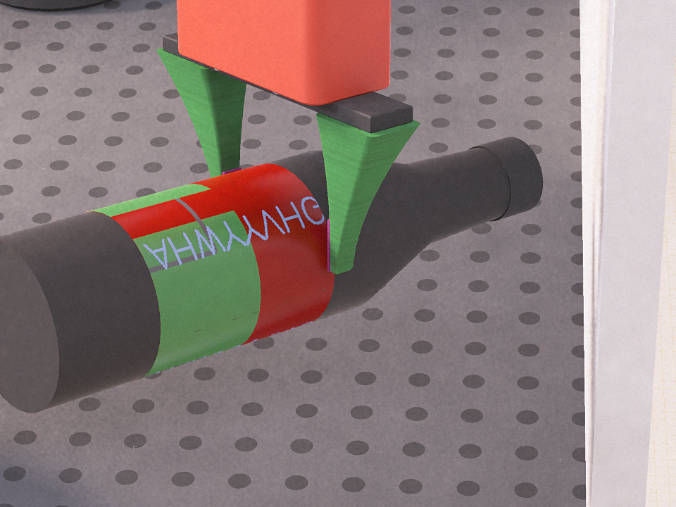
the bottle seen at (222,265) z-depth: 78 cm
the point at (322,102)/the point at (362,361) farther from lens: The point at (362,361)
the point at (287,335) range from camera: 101 cm
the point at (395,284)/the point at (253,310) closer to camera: The point at (253,310)
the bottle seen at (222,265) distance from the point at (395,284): 26 cm
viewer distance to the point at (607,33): 80 cm
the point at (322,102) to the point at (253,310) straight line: 8 cm
